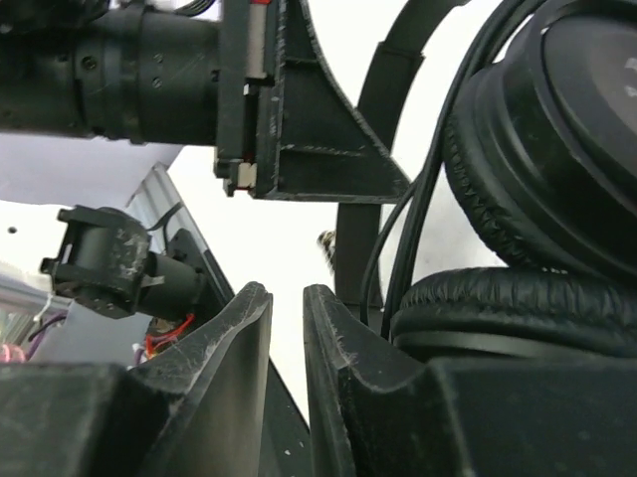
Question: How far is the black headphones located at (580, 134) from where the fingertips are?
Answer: 0.096 meters

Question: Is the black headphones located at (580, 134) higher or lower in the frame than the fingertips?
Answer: higher

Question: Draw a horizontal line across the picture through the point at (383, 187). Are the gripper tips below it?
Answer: yes

